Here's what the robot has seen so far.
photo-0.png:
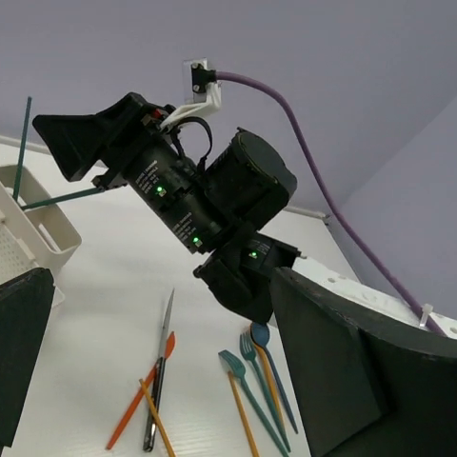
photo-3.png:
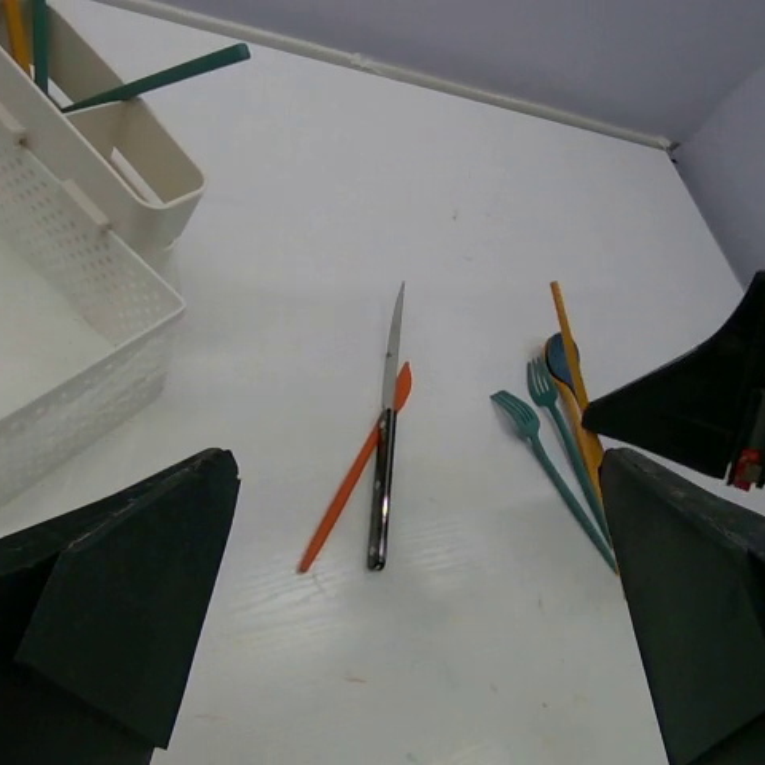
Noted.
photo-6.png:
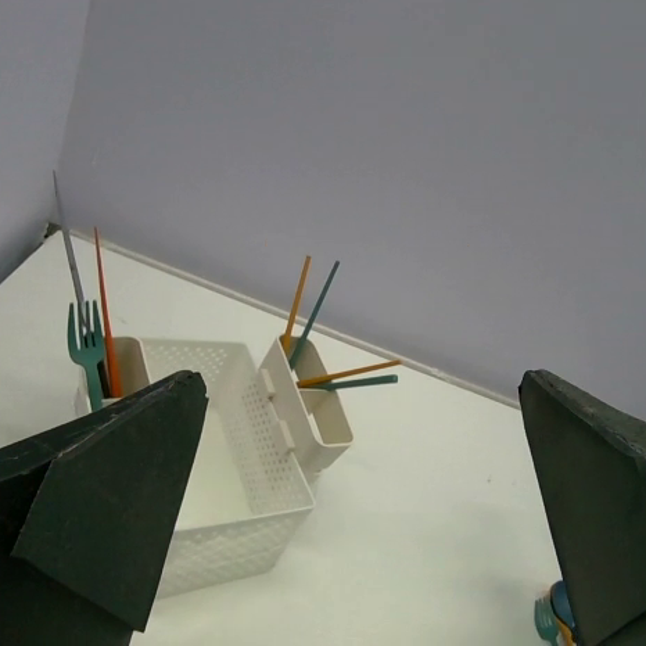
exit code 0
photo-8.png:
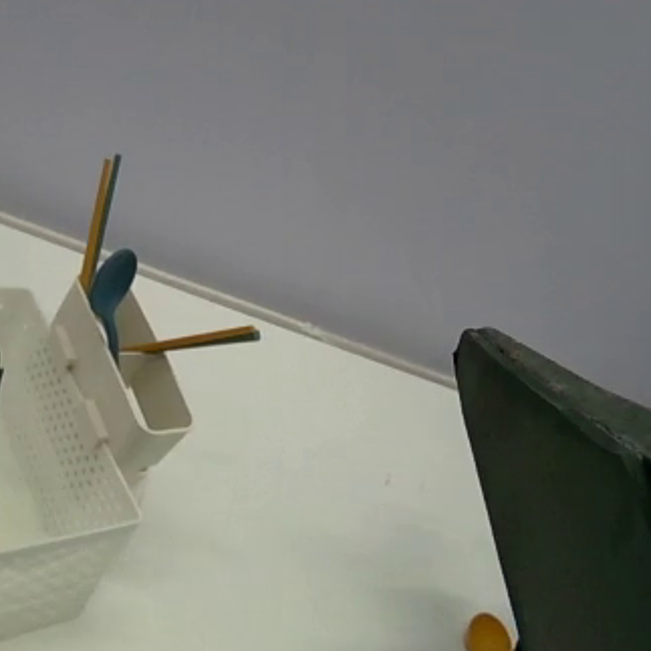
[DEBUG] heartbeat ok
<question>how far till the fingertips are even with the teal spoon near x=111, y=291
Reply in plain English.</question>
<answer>Looking down the gripper's axis, the fingertips are behind the teal spoon near x=111, y=291 by 211 mm.</answer>
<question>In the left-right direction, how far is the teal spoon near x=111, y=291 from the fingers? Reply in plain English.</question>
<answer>The left/right gap between the gripper fingers and the teal spoon near x=111, y=291 measures 83 mm to the left.</answer>
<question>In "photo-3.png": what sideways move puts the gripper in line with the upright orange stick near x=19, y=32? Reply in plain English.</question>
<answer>Seen from the wrist camera, the upright orange stick near x=19, y=32 is offset from the fingertips by 196 mm to the left.</answer>
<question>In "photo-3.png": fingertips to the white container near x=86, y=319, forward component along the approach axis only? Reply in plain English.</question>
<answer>The white container near x=86, y=319 lies ahead of the gripper tips, along the gripper axis, by 197 mm.</answer>
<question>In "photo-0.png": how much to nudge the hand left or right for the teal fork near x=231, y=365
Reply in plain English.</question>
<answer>Relative to the jaws, the side-to-side position of the teal fork near x=231, y=365 is 90 mm to the right.</answer>
